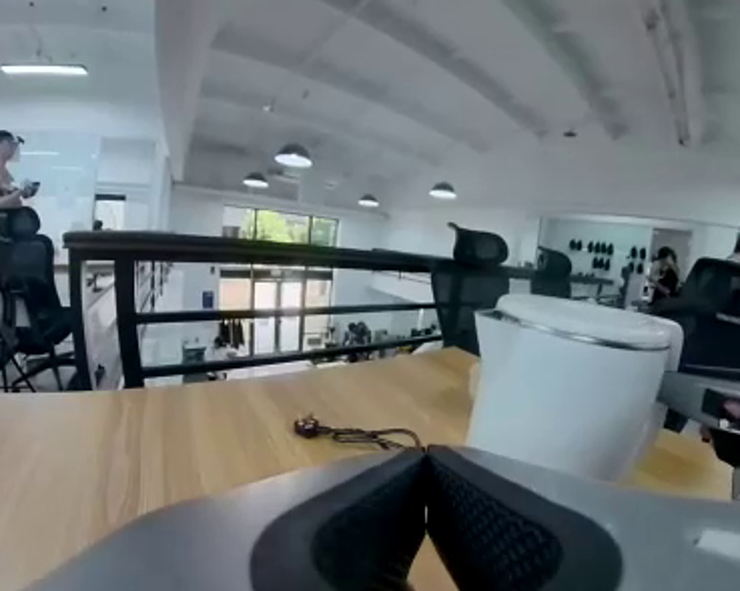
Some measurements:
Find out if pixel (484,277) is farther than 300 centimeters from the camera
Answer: No.
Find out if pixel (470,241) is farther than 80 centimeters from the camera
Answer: Yes.
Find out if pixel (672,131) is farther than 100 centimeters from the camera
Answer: Yes.
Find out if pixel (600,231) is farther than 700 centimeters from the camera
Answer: No.
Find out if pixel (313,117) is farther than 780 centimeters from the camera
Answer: No.
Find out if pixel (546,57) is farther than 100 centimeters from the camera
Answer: Yes.
